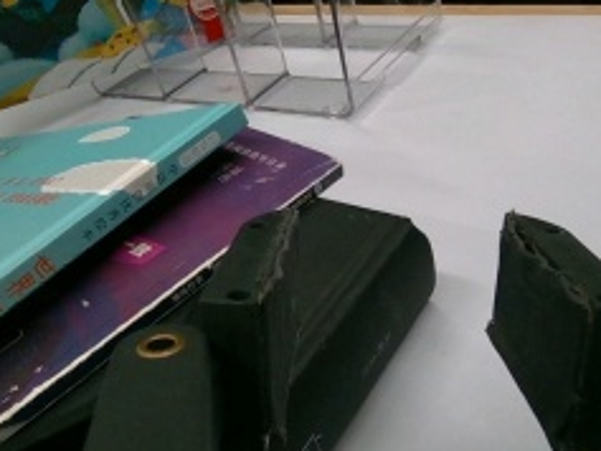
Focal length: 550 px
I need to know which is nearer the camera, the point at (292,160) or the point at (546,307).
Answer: point at (546,307)
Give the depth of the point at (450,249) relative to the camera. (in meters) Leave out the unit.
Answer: 0.225
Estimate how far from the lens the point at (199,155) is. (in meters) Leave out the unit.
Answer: 0.208
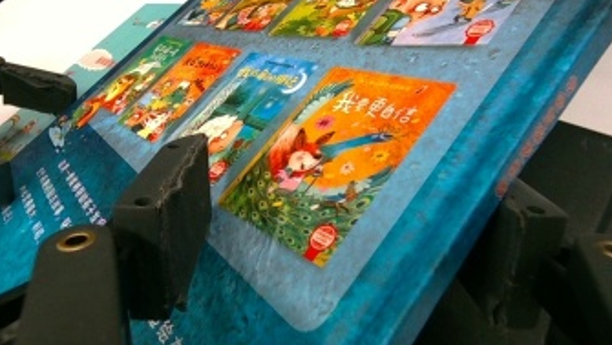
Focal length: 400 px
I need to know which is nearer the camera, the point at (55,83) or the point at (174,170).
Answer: point at (174,170)
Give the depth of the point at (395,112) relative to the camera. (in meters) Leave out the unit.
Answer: 0.090
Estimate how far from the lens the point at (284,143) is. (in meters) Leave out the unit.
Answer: 0.102
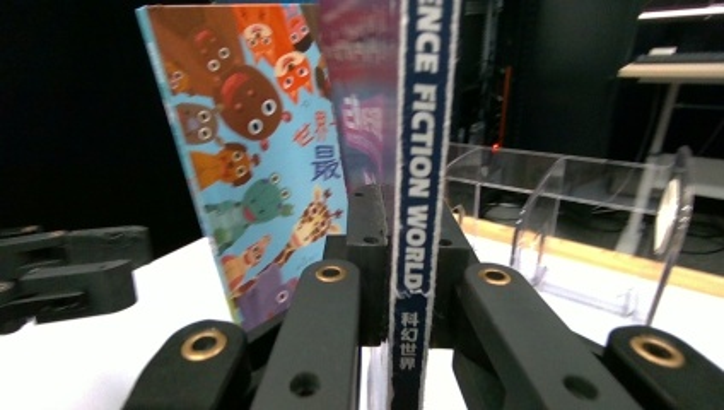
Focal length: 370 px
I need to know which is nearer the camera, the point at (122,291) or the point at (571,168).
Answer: point at (122,291)
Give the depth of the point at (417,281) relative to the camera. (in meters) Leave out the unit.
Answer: 0.062
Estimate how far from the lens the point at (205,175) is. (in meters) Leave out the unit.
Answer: 0.222
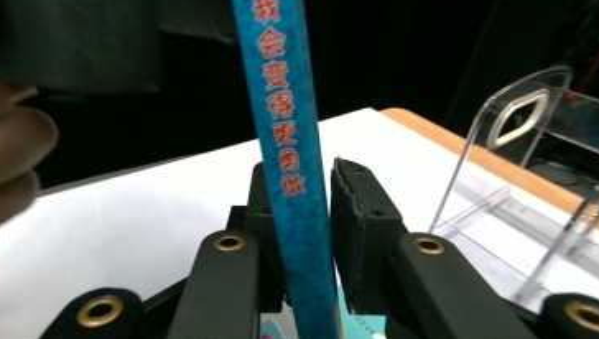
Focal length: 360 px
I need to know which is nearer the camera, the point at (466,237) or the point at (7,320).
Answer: point at (7,320)
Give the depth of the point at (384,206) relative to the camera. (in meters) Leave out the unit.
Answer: 0.080
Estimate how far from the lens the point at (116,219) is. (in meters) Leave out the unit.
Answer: 0.321
